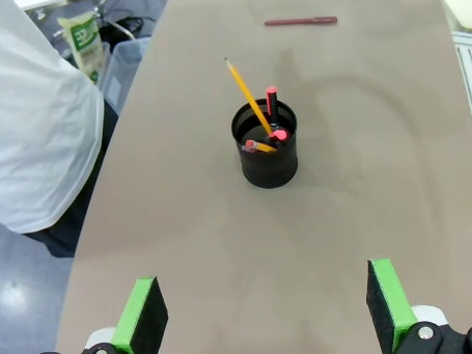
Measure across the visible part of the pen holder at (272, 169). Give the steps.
Real span ≈ 7.2 cm
Edges: (237, 145), (295, 144)
Span in pixels = √((295 − 237)² + (145 − 144)²) = 58 px
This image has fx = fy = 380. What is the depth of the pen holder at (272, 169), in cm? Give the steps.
Depth = focal length × real span ÷ span in pixels = 380 × 7.2 ÷ 58 = 47.2 cm
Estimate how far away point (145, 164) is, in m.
0.572
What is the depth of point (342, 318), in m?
0.440
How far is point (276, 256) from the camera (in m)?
0.487
